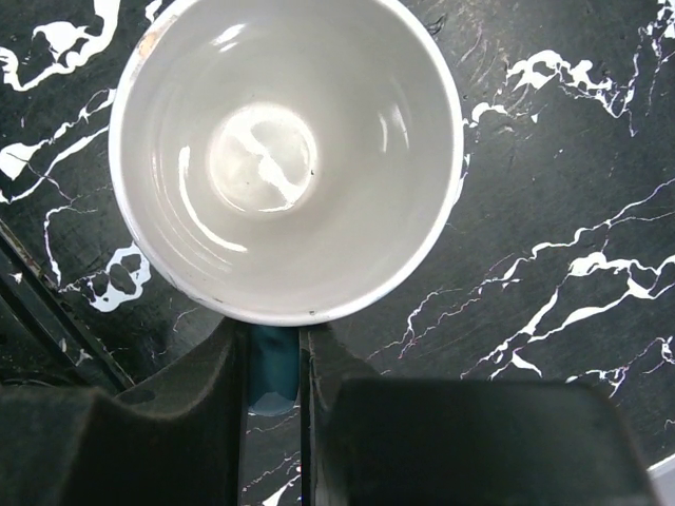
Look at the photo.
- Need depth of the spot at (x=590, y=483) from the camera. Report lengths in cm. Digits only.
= 3.1
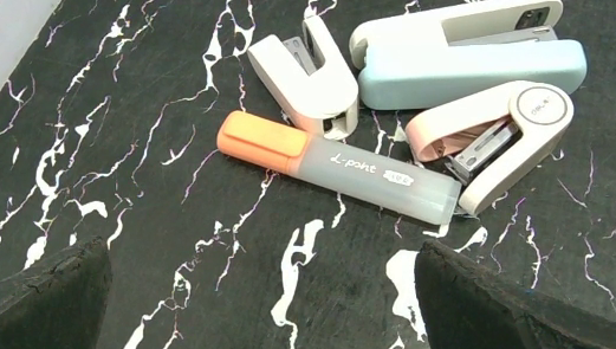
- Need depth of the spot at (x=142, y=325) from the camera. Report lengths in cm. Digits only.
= 22.4
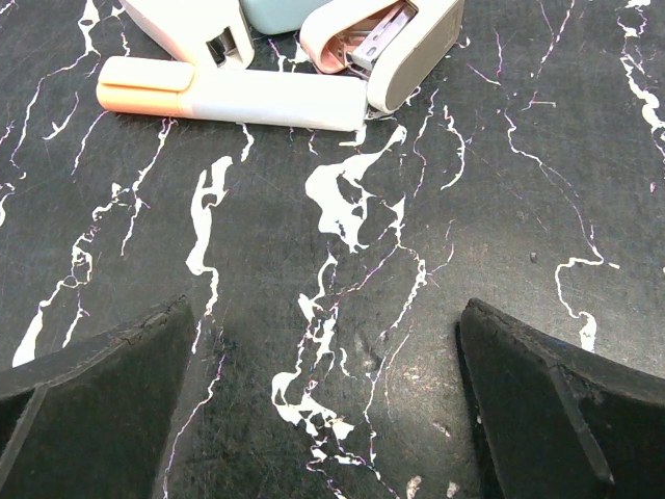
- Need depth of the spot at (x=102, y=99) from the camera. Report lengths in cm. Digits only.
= 19.3
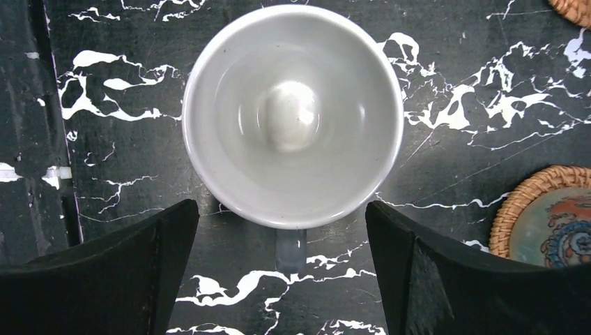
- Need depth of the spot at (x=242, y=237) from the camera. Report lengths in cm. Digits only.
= 19.8
